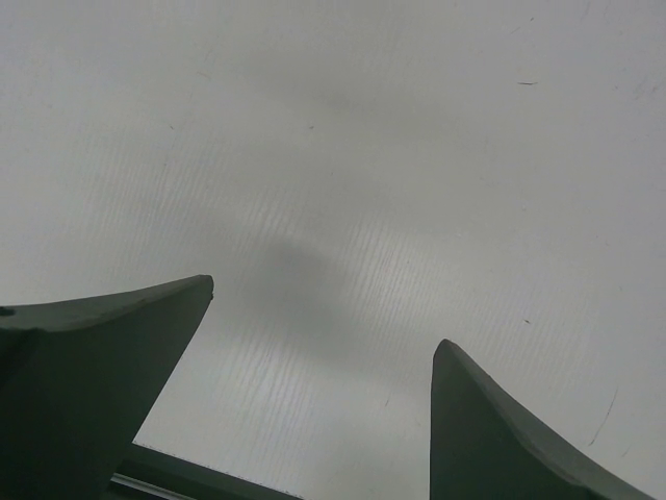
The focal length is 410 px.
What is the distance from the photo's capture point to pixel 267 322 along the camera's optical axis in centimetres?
29.1

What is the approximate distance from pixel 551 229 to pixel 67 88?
353 mm

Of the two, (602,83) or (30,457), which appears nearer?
(30,457)

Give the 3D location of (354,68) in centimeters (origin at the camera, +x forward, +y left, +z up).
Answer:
(28.4, -1.4, 13.2)

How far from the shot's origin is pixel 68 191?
0.279 metres

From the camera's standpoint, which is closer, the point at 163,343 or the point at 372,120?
the point at 163,343

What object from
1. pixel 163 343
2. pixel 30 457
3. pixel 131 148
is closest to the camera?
pixel 30 457

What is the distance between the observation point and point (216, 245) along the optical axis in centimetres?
28.6

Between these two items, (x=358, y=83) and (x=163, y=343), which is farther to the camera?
(x=358, y=83)

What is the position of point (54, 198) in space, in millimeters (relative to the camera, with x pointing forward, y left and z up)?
(279, 194, 40)

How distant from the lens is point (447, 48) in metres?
0.286

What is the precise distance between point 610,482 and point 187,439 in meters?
0.284

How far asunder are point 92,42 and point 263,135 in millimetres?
132

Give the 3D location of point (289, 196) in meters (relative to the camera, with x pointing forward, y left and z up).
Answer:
(0.285, 0.031, 0.041)

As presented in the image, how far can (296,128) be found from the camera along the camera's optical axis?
0.931 feet

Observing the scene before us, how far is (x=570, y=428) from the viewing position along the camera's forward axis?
11.92 inches

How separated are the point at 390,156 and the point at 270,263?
114 mm

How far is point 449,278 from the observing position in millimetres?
291

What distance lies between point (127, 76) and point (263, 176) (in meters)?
0.116

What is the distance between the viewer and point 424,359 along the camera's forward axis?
296 millimetres

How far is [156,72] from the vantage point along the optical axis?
10.95 inches

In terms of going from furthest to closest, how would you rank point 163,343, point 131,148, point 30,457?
point 131,148 → point 163,343 → point 30,457

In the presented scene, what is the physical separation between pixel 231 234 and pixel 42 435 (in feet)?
0.699
